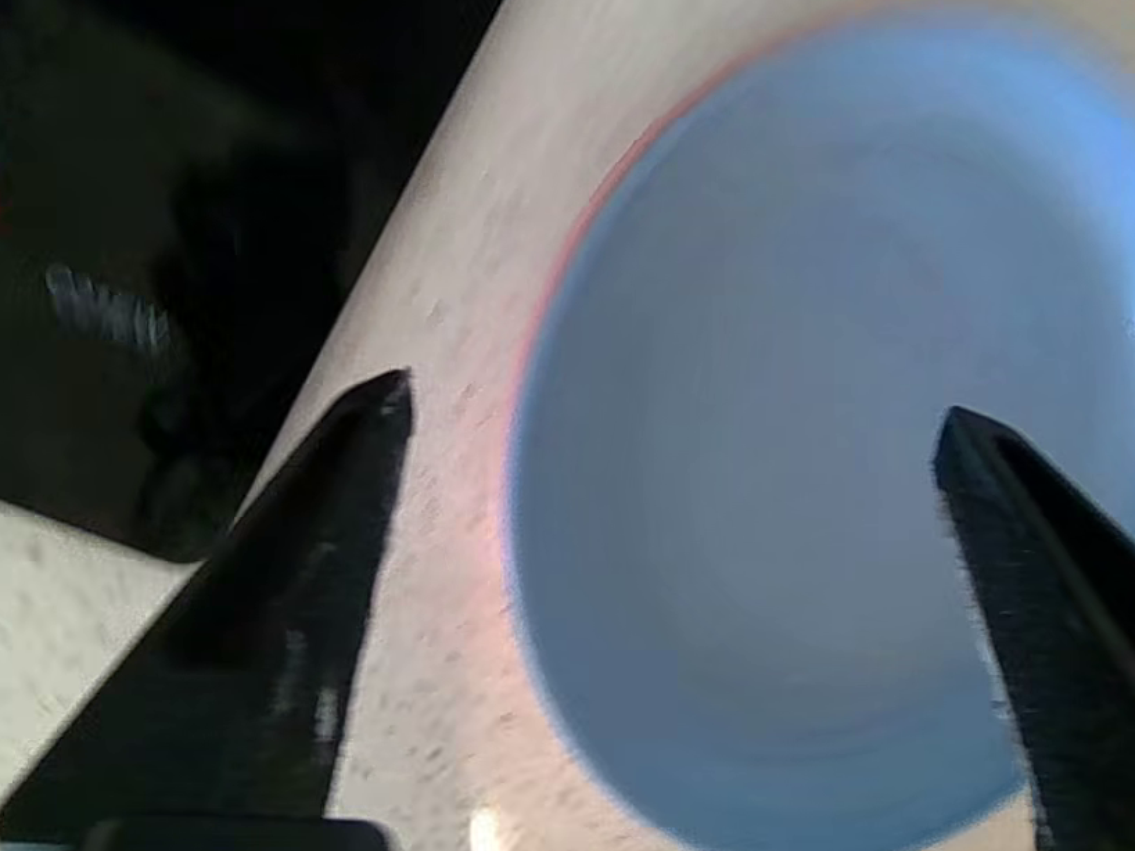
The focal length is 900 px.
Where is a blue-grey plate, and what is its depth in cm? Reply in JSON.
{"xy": [865, 426], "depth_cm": 24.7}
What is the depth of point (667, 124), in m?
0.209
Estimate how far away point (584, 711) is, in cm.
21.2
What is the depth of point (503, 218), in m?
0.203
